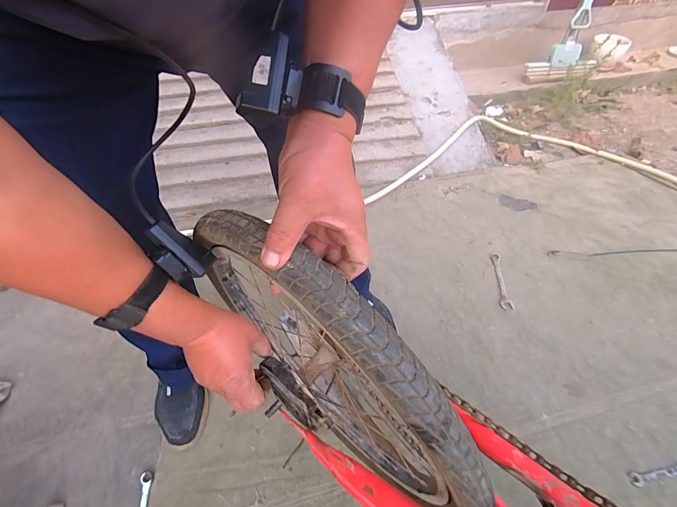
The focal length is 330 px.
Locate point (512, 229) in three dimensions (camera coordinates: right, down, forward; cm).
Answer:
(56.7, -7.8, 107.1)

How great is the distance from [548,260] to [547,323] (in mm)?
232

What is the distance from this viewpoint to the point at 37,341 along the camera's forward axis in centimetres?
84.0

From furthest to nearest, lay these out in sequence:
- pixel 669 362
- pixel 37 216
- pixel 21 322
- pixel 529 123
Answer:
pixel 529 123
pixel 21 322
pixel 669 362
pixel 37 216

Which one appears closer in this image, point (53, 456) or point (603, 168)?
point (53, 456)

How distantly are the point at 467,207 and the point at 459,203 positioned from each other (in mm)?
30

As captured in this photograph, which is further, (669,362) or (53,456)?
(669,362)

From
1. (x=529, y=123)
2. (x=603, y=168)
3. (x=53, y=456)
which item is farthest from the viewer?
(x=529, y=123)

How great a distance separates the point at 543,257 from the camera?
0.99 m

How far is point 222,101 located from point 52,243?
121.7 cm

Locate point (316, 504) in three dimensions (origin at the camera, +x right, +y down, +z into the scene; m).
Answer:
(-0.042, 0.472, 0.619)

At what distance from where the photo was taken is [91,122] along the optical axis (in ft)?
1.21

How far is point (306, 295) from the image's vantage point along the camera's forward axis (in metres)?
0.25

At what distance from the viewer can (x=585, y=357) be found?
76.7 centimetres

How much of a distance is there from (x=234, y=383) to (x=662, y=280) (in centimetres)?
112.9

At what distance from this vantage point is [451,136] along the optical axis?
4.410 ft

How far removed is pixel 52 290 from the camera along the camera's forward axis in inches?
9.93

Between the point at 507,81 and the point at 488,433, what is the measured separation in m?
1.96

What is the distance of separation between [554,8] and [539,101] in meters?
0.46

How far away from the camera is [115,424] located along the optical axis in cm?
71.7

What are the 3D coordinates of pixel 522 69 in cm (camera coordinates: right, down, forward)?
(97.4, -97.9, 174.8)

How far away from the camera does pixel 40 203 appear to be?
231 mm

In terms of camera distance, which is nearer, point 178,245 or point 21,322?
point 178,245
